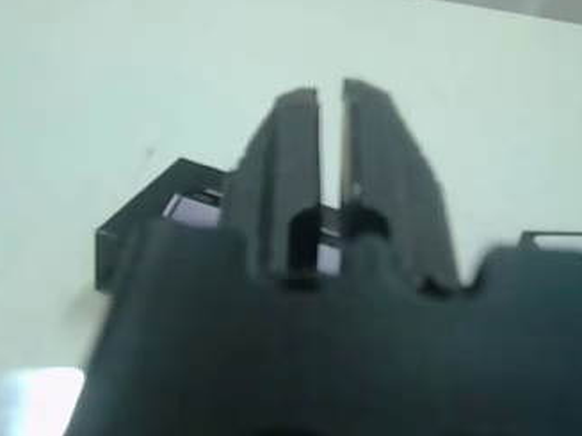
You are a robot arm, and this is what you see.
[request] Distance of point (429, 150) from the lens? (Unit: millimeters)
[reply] 316 mm
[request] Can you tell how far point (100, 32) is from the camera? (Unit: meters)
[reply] 0.372 m
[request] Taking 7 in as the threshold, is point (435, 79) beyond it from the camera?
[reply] yes
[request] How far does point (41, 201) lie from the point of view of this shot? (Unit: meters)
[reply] 0.224 m
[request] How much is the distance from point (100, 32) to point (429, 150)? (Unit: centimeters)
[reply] 24.6 cm
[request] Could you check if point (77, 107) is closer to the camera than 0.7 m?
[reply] yes
